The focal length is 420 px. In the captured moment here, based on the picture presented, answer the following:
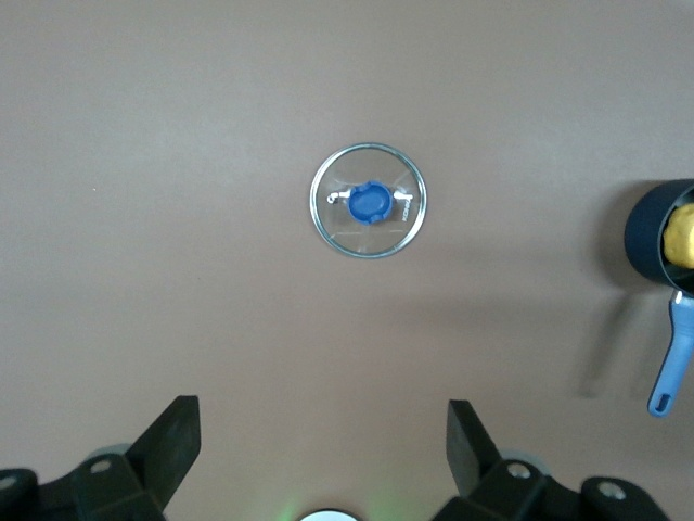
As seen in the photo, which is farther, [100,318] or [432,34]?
[100,318]

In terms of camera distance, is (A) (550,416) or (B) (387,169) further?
(A) (550,416)

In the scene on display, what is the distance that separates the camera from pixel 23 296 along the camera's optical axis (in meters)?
0.664

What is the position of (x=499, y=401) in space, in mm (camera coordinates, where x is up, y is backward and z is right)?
(-222, -686, 244)

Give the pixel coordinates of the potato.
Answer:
(684,238)

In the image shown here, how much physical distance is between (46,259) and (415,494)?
0.716 metres

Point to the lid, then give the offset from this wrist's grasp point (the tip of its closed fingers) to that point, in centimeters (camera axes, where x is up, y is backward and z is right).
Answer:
(368, 201), offset (15.0, -41.4, 3.5)

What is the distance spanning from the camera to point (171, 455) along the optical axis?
0.419 feet

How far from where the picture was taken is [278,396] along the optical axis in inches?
27.12

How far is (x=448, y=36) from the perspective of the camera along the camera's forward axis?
0.591 metres

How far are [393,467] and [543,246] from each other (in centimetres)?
43.8

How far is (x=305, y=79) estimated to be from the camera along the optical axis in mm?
603

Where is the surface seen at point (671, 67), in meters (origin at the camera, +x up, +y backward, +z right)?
(0.281, -0.595, 0.458)

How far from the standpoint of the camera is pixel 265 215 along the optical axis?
0.638 m

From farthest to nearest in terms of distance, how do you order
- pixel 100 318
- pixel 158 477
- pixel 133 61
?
pixel 100 318
pixel 133 61
pixel 158 477

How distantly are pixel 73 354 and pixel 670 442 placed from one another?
99.8cm

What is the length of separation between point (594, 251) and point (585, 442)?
1.059 feet

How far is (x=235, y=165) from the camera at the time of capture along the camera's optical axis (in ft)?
2.050

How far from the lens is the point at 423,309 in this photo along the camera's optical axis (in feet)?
2.167
